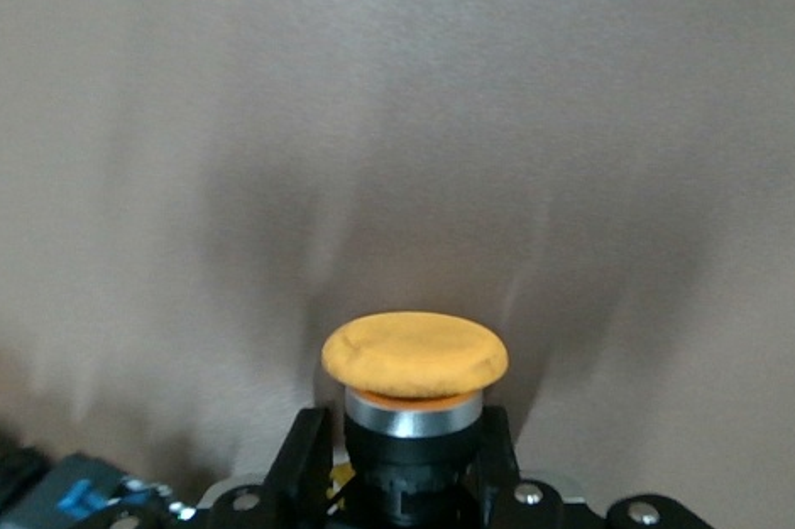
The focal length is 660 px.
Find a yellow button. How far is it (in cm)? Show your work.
Position in the image: (401, 354)
Opposite edges: (322, 354), (506, 354)
Span in pixels = 506 - 322 = 184 px
Real span: about 3.9 cm
Depth = focal length * real span / span in pixels = 660 * 3.9 / 184 = 14.0 cm
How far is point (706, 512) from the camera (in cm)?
16.4
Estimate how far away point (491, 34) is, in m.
0.147
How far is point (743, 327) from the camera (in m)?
0.157
